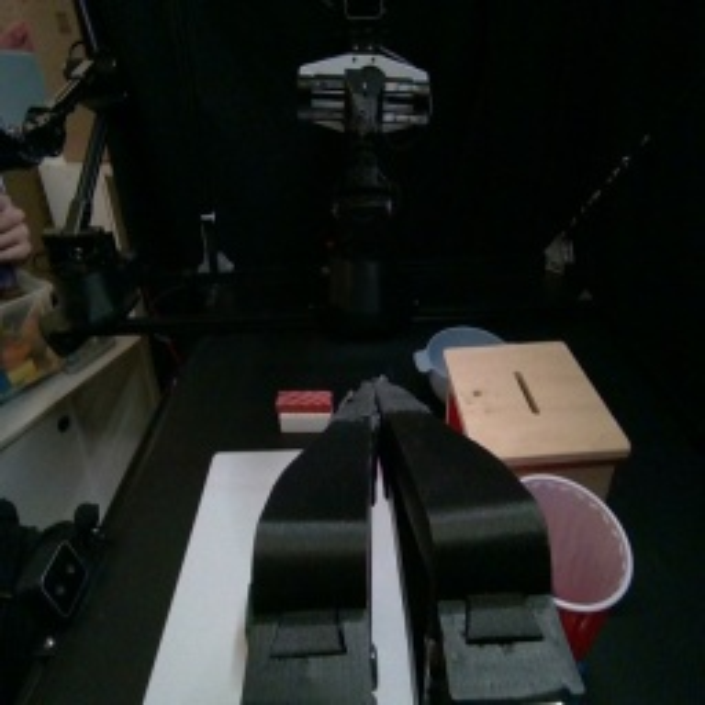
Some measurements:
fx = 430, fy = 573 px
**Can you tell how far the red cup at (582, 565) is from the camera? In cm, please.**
About 37.6 cm.

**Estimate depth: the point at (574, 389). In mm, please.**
About 484 mm.

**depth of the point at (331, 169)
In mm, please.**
About 910 mm.

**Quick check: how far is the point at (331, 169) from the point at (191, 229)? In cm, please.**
About 32.4 cm.

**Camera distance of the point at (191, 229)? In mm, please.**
About 941 mm.

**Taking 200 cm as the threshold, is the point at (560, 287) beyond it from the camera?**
No.

